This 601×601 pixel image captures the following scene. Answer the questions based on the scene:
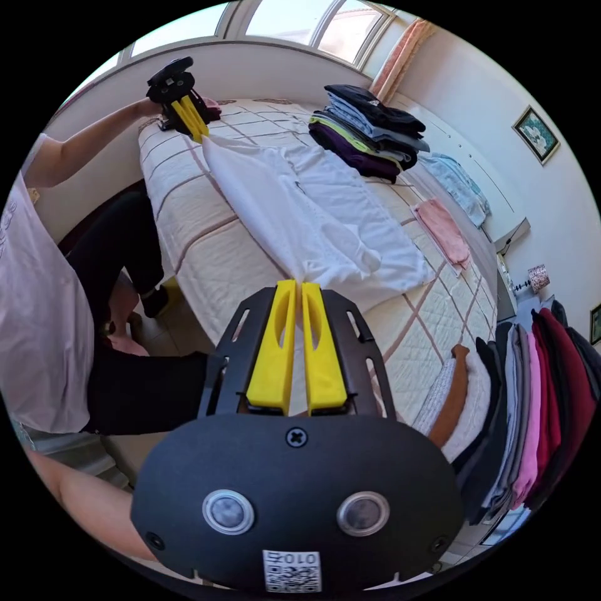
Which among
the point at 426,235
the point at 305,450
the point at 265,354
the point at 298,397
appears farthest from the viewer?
the point at 426,235

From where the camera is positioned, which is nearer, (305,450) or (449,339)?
(305,450)

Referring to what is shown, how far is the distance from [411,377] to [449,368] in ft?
0.349

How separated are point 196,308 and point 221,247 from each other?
0.106m

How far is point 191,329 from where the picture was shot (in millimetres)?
652

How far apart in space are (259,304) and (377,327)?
8.95 inches

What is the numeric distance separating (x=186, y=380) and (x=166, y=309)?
1.749ft

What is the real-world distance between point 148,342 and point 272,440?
33.00 inches

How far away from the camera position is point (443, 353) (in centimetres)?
30.3

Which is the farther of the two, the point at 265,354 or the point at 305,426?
the point at 265,354

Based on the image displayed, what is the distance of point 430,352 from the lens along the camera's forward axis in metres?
0.290

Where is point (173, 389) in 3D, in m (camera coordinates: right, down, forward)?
(-0.219, 0.143, 0.236)

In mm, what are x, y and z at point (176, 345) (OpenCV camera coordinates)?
(-514, 161, 612)

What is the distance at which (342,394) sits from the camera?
62mm

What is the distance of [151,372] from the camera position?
0.233 m

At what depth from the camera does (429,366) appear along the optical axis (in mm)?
279

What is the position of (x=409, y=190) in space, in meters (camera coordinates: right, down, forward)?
(0.435, -0.462, 0.522)

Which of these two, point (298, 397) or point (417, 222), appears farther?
point (417, 222)

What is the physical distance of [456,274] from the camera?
413mm

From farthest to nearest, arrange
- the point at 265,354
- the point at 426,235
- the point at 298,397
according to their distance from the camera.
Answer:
the point at 426,235 → the point at 298,397 → the point at 265,354

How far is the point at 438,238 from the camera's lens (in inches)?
16.16

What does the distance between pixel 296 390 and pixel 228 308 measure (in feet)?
0.472

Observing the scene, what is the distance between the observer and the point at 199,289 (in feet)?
0.801
